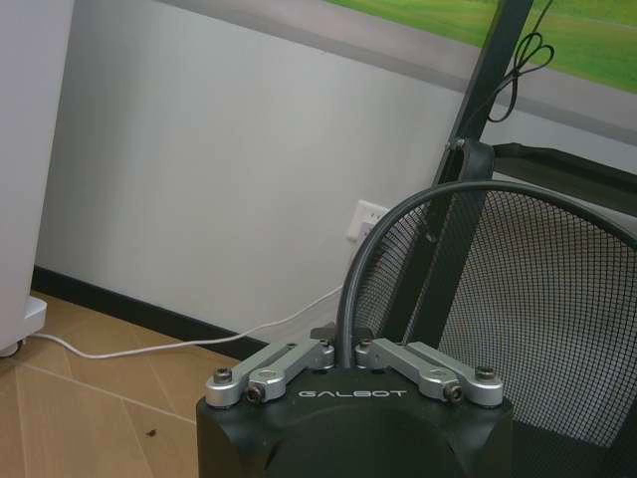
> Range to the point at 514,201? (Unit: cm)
77.8 centimetres
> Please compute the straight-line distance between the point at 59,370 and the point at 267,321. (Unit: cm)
39.6 centimetres
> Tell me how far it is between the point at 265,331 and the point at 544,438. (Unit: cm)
62.6 centimetres
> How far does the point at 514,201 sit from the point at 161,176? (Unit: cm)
72.9 centimetres
